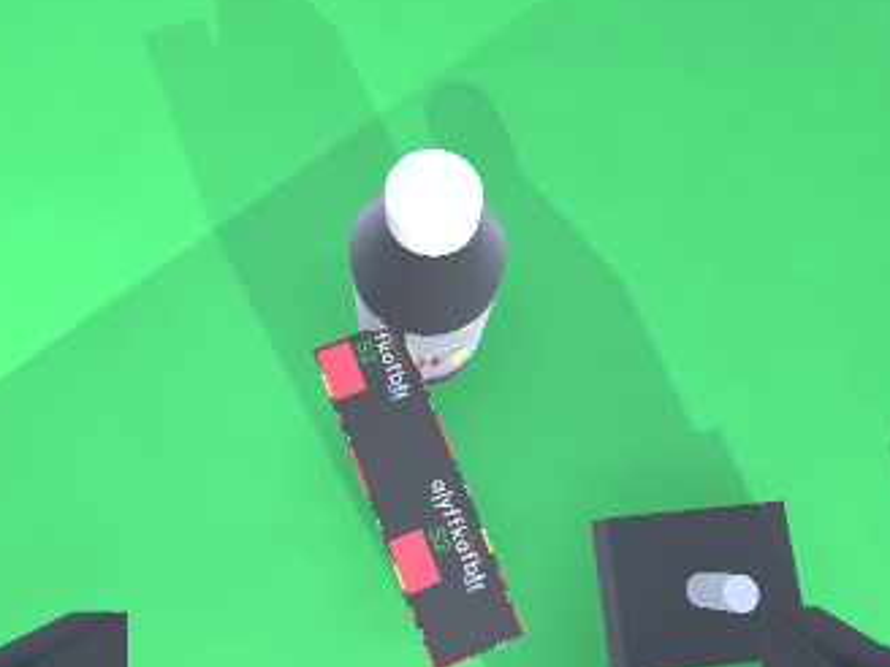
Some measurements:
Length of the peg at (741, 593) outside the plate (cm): 4 cm
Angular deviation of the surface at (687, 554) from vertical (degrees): 90°
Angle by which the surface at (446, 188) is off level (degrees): 0°
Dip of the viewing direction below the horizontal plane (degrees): 73°
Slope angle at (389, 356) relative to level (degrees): 0°
